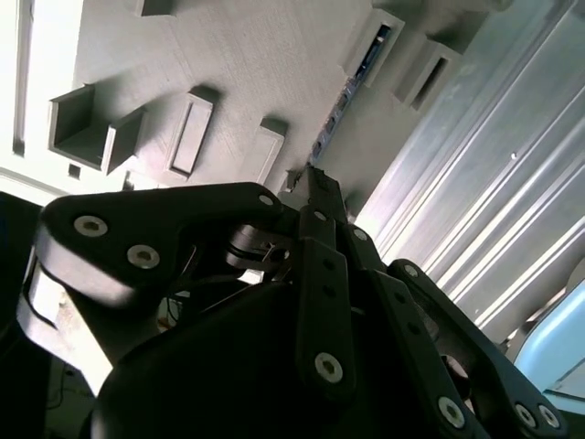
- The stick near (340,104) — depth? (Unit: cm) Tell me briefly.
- It's about 21.1 centimeters away.
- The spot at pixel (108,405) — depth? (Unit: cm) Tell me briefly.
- It's about 5.2 centimeters away.
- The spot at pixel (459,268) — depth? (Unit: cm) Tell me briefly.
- It's about 29.3 centimeters away.
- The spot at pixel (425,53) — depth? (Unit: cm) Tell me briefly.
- It's about 19.5 centimeters away.
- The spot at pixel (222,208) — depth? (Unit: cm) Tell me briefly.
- It's about 10.3 centimeters away.
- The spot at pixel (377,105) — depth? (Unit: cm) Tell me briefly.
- It's about 22.4 centimeters away.
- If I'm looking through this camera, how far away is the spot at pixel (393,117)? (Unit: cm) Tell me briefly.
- Around 22.8 centimeters.
